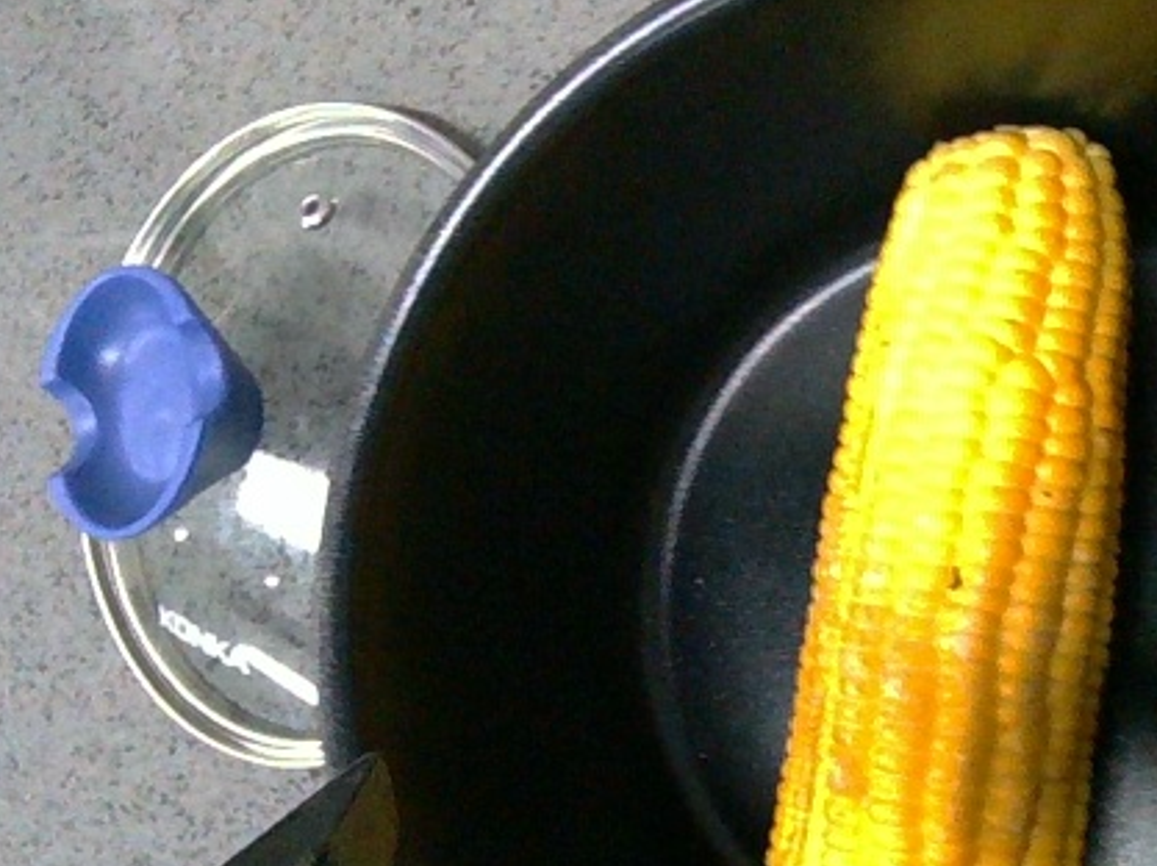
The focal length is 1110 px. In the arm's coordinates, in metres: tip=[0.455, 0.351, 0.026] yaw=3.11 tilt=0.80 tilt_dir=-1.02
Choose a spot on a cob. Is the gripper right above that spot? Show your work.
Cob: pixel (955, 606)
Spot straight below the gripper: (1027, 742)
Offset right in the picture ≈ -0.009 m
Offset up in the picture ≈ 0.020 m
Picture right, in the arm's axes = (cos(yaw), sin(yaw)) = (cos(3.11), sin(3.11)) = (-1.000, 0.032)
Picture up, in the arm's axes = (-sin(yaw), cos(yaw)) = (-0.032, -1.000)
Move = offset right × picture right + offset up × picture up = -0.009 × (-1.000, 0.032) + 0.020 × (-0.032, -1.000) = (0.008, -0.020) m
New position = tip + move = (0.455, 0.351) + (0.008, -0.020) = (0.463, 0.331) m
Length of the move = √(0.008² + (-0.020)²) = 0.022 m
Lined up (within 0.02 m)? 0.022 ≥ 0.02, so no
